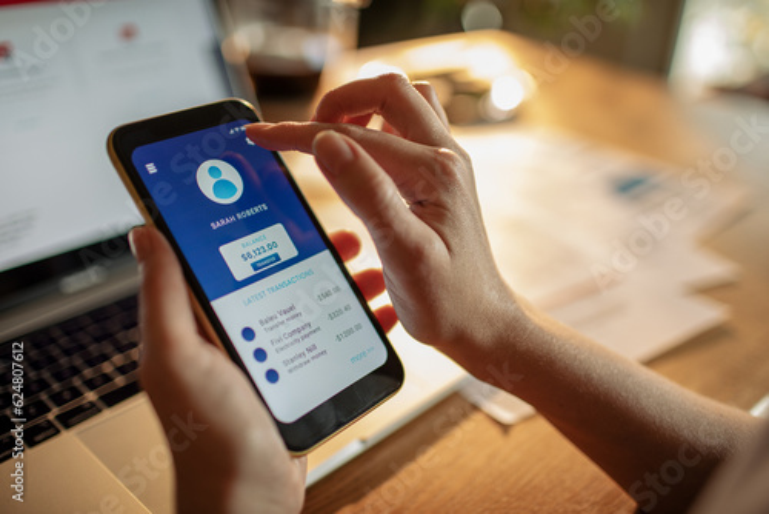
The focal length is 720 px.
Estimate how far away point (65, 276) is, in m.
0.372
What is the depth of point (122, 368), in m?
0.329
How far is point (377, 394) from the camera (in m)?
0.282
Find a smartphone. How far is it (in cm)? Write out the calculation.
Location: (259, 267)
Edges: (160, 116), (354, 420)
Apparent size = sqrt((354 - 160)^2 + (420 - 116)^2) = 361 px
Physical size ≈ 14.2 cm
Depth = focal length * physical size / apparent size = 720 * 14.2 / 361 = 28.3 cm
